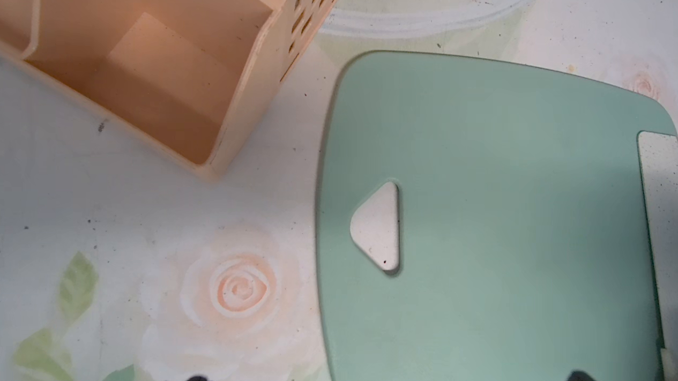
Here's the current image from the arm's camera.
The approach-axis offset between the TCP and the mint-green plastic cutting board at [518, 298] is 132 millimetres.
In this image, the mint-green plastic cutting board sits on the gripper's right.
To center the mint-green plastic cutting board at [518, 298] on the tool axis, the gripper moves 94 millimetres right and 114 millimetres down.
